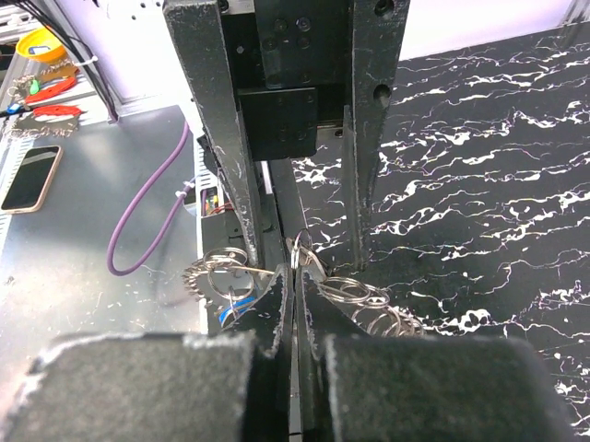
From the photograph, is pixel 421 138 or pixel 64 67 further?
pixel 64 67

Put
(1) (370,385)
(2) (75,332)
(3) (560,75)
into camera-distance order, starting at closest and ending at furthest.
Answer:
(1) (370,385), (2) (75,332), (3) (560,75)

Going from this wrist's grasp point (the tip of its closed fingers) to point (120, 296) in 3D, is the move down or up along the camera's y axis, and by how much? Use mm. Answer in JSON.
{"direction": "down", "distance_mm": 86}

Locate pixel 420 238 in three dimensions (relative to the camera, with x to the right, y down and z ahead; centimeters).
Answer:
(17.7, 1.9, 52.4)

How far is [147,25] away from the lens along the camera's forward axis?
42.1 centimetres

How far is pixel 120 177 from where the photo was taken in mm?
652

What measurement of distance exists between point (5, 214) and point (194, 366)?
0.787 metres

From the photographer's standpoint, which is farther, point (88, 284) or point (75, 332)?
point (88, 284)

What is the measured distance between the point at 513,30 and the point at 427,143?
387mm

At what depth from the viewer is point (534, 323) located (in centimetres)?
44.5

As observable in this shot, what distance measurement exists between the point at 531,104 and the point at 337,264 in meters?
0.467

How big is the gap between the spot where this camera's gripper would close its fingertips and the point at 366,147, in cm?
6.2

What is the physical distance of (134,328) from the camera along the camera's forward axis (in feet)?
1.634

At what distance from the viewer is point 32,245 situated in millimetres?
592

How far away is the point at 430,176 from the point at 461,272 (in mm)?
168

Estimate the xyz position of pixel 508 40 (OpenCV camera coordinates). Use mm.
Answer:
(433, -382, 737)

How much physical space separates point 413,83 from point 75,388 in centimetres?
76.8

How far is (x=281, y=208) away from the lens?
58.5 centimetres

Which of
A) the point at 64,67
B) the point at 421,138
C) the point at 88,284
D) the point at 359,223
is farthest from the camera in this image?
the point at 64,67

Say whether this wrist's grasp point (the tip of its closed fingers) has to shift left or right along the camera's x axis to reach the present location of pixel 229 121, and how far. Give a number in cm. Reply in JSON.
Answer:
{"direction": "left", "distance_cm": 2.8}

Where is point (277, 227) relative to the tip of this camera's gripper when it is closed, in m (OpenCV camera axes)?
(-0.031, -0.015, 0.407)

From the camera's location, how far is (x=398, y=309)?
0.473m

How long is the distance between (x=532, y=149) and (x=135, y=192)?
2.208ft

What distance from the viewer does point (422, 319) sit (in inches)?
18.22

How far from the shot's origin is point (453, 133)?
2.038 ft

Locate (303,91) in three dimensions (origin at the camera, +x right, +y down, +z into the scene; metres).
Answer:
(0.002, -0.059, 0.159)

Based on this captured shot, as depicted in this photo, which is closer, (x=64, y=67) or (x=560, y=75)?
(x=560, y=75)
